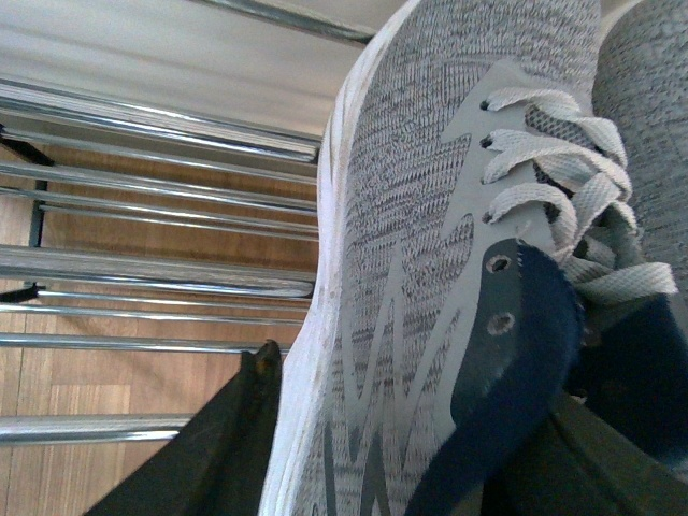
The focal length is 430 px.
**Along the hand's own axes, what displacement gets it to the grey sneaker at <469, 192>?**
Right 1.9 centimeters, then up 3.5 centimeters, then forward 1.4 centimeters

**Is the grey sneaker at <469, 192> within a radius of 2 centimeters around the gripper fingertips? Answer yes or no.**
No

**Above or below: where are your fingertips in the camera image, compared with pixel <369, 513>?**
Above

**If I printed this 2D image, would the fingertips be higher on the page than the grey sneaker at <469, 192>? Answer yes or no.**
No

